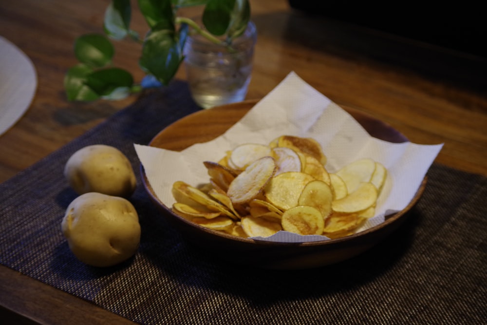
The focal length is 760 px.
Check whether the distance from the camera to the wooden bowl is below 110 centimetres. (yes/no)
Answer:
Yes.
What's the depth of the pile of potato chips in this frame? A rough figure will do. Say it as you would aloud.
Answer:
Sixty centimetres.
How far off is the glass cup from whoever took this picture? A rough figure will do. Say it as you would aloud.
Answer:
Seventy-six centimetres.
What's the camera's distance to the pale sliced potato chip at (200, 198)? A rough figure will do. Say it as you would aloud.
Answer:
Fifty-nine centimetres.
the white paper napkin at (305, 123) vs the raw potato at (102, 229), which is further away
Answer:
The white paper napkin.
Distance of the pale sliced potato chip at (200, 198) relative to the white paper napkin at (305, 123)? A rough figure will do. Say it as you would aloud.
Answer:
Sixteen centimetres.
